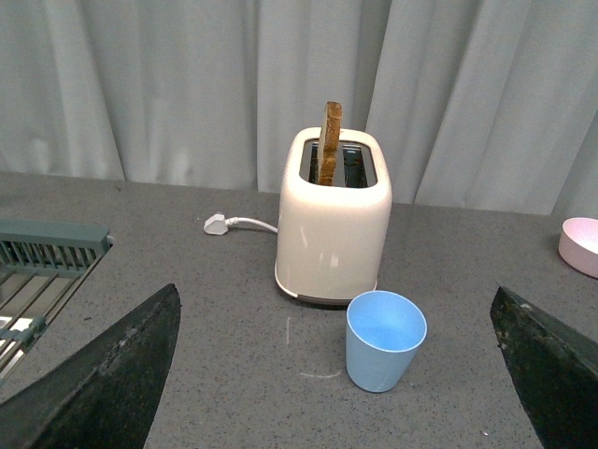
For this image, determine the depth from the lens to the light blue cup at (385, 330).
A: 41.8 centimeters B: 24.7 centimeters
A
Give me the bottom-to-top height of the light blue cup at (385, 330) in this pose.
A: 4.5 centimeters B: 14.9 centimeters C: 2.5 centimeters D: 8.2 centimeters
D
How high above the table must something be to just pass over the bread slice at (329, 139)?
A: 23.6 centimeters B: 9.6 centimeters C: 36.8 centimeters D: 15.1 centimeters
A
